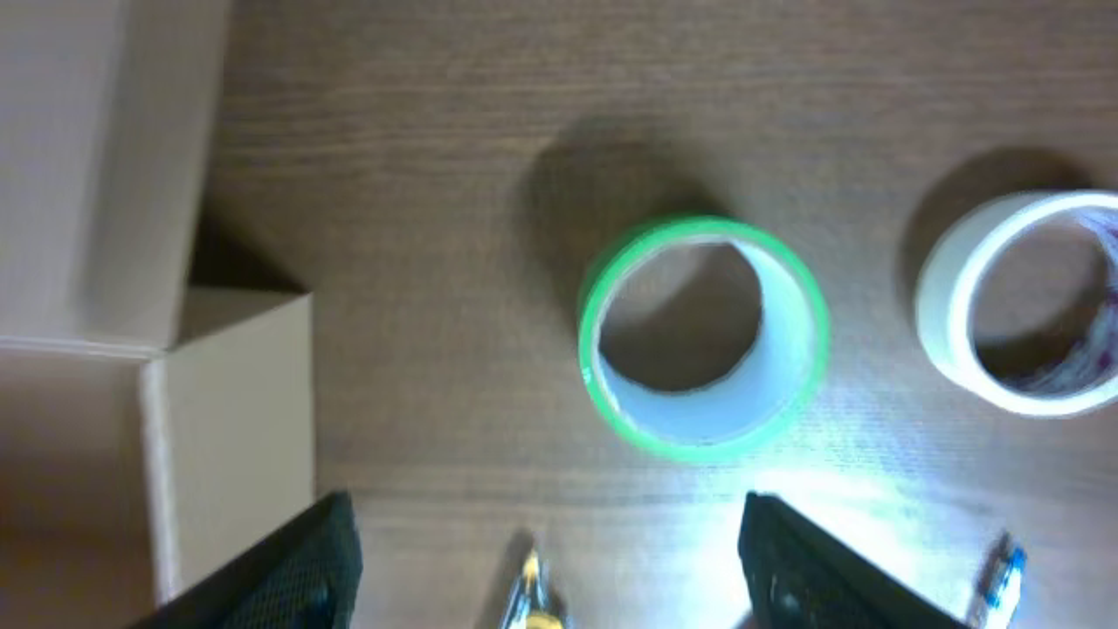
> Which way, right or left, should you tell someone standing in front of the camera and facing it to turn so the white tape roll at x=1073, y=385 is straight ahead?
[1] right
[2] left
[2] left
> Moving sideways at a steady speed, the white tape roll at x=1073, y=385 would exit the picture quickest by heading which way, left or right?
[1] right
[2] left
[1] right
